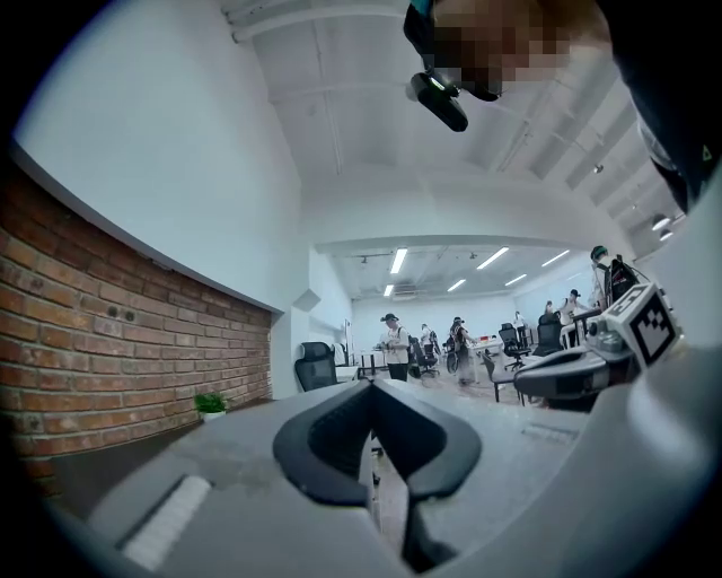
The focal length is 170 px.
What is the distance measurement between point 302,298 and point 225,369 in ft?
2.729

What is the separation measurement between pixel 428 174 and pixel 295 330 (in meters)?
2.467

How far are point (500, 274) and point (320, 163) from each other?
566.1 centimetres

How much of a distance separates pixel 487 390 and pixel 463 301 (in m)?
2.797

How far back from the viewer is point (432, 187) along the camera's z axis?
6.135 feet

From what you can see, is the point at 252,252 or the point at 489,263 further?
the point at 489,263

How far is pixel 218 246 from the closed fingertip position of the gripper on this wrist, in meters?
0.930

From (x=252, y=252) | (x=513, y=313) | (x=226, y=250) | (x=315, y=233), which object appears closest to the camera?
(x=226, y=250)

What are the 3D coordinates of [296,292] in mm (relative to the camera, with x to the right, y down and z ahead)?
(-589, 3, 1385)

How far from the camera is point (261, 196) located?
3.293 feet

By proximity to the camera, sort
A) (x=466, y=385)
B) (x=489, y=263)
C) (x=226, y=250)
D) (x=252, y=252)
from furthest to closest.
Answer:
(x=489, y=263) → (x=466, y=385) → (x=252, y=252) → (x=226, y=250)

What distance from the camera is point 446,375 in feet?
13.088

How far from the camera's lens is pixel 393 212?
1.748 meters

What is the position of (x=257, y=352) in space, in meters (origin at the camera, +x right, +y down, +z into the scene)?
(-0.784, 0.440, 1.080)

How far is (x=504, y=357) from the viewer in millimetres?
3489

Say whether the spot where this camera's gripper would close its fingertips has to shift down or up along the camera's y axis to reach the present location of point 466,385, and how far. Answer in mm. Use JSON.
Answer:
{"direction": "down", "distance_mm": 1930}

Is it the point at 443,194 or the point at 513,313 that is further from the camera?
the point at 513,313

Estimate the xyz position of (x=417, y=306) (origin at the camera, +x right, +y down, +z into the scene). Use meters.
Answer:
(1.528, 0.403, 4.763)

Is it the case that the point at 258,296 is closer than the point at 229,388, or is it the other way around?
the point at 229,388

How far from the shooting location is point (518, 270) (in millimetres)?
4315

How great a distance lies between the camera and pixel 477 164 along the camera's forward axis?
1849 millimetres

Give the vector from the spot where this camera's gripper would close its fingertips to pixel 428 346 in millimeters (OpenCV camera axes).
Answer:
(1673, 1375, 4150)

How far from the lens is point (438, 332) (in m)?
4.541

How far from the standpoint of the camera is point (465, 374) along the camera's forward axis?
10.950ft

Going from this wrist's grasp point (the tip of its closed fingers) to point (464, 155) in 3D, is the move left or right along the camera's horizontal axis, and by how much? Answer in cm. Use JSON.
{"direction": "right", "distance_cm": 134.1}

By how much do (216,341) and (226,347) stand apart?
3.33 inches

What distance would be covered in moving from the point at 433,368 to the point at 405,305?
1.986 metres
